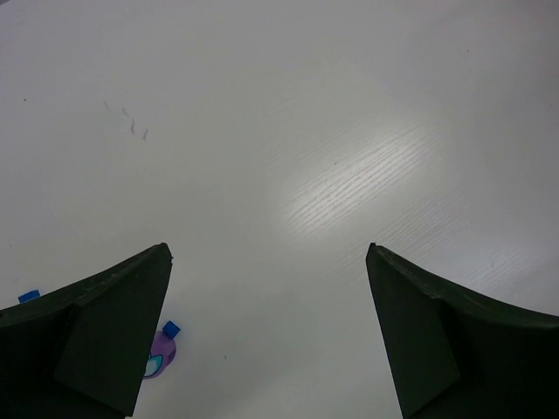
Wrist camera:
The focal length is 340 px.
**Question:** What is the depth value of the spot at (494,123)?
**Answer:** 40.2 cm from the camera.

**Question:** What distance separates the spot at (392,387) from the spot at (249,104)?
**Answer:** Roughly 34.9 cm.

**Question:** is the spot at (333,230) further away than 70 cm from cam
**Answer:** nope

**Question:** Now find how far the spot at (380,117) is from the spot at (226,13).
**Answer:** It's about 22.3 cm.

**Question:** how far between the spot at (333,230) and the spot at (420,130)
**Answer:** I'd say 15.7 cm.

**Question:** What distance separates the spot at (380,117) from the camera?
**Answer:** Its depth is about 39.9 cm.

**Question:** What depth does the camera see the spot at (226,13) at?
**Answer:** The camera is 40.9 cm from the spot at (226,13).

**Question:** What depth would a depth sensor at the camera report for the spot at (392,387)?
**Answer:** Its depth is about 36.1 cm.

